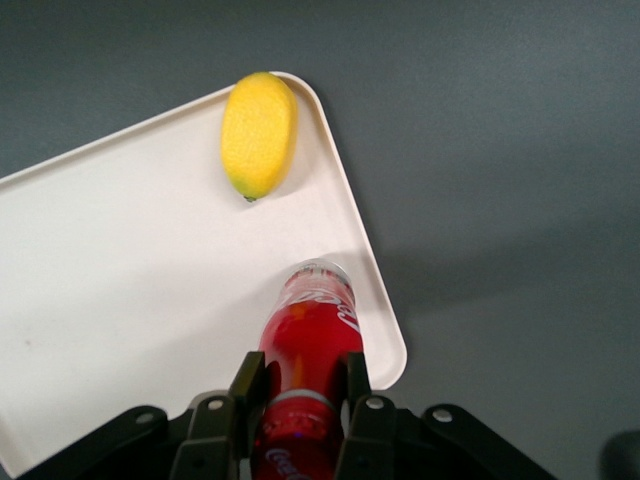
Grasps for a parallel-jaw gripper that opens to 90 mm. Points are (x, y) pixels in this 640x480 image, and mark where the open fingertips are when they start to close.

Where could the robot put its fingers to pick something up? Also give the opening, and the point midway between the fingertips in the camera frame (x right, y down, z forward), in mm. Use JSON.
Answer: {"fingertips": [[213, 133], [311, 149]], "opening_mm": 69, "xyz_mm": [-43, -69, 266]}

